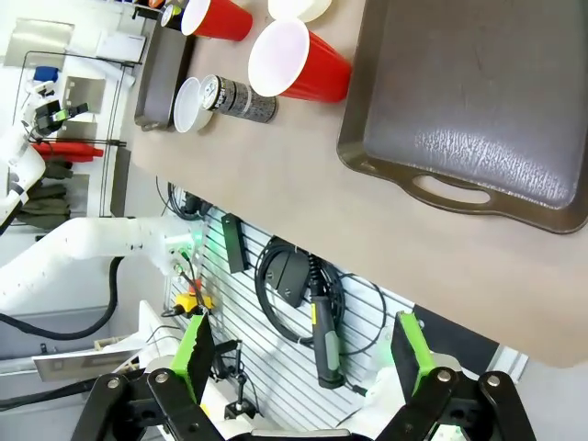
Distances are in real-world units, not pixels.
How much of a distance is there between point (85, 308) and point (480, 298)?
16.222 ft

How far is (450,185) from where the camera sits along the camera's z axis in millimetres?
317

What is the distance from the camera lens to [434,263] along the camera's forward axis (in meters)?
0.338

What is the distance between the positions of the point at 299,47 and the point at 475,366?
48.5cm

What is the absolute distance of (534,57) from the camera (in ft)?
0.779

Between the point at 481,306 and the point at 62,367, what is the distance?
3.259 ft

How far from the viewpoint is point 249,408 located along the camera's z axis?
0.789m

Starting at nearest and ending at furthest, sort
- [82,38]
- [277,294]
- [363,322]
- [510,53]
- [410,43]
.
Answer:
[510,53], [410,43], [363,322], [277,294], [82,38]

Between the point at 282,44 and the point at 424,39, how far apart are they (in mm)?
166

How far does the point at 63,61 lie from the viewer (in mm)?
2866

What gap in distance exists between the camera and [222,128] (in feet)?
1.965

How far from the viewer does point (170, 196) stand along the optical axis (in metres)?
1.004

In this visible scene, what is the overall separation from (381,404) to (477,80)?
0.392 meters

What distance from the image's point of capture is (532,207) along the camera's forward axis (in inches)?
10.05

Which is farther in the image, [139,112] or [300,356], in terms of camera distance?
[139,112]

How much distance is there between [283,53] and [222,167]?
0.954ft

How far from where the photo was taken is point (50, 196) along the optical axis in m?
3.230

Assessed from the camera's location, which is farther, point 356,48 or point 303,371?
point 303,371

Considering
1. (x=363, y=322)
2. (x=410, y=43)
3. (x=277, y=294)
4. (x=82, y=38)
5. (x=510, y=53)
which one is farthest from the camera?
(x=82, y=38)

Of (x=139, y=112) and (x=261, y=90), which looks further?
(x=139, y=112)

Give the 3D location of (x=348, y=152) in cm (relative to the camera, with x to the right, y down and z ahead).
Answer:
(5.9, -9.0, 38.5)

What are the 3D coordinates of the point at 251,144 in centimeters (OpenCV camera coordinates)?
(-7.9, -13.9, 54.3)

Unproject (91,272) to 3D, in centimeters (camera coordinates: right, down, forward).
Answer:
(-277.9, 59.8, 385.9)
